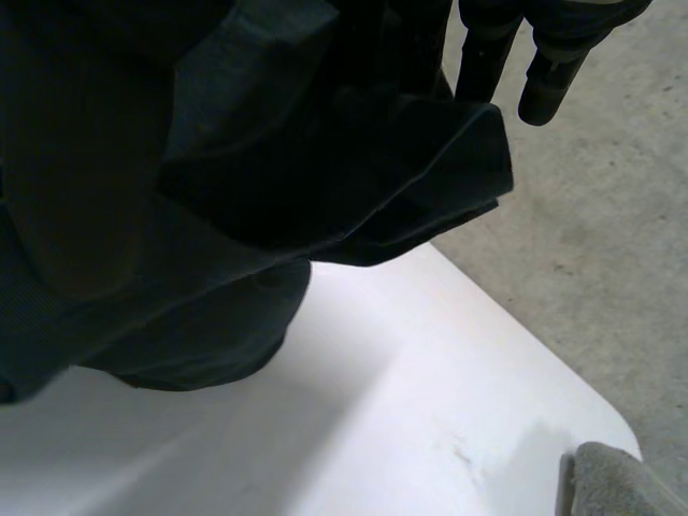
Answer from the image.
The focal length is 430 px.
The distance from the camera to the grey cloth near 618,484 is 355 mm.
The distance separating the grey cloth near 618,484 and the surface at 672,180 is roughly 413 mm.
The surface at 526,141 sits 628 mm from the camera.
